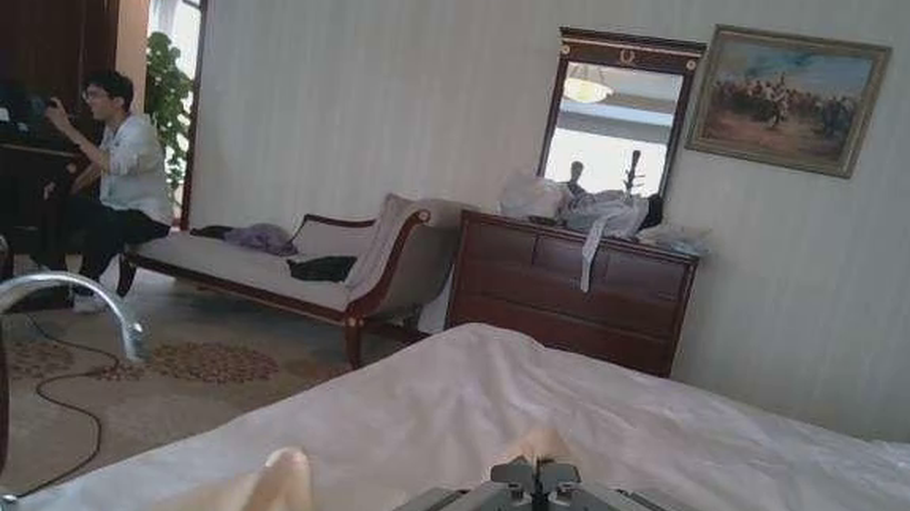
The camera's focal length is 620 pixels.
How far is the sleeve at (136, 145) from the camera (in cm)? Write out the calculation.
True size ≈ 25.2 cm
Edges: (136, 125), (136, 173)
Size in pixels = 173 - 125 = 48 px
Depth = focal length × true size / size in pixels = 620 × 25.2 / 48 = 325.5 cm
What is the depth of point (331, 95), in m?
3.777
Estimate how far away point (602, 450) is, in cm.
98.7
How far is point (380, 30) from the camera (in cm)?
362.7
